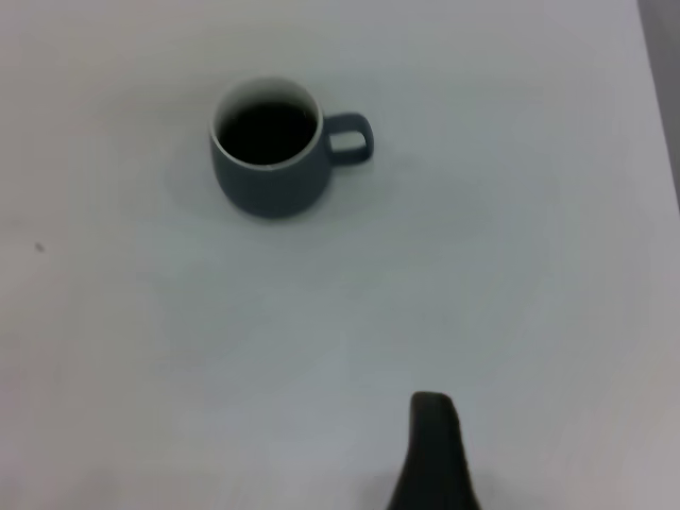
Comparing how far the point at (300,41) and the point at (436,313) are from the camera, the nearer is the point at (436,313).
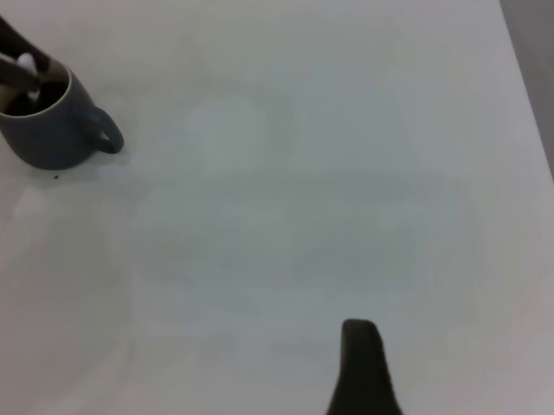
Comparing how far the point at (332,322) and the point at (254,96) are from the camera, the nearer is the point at (332,322).
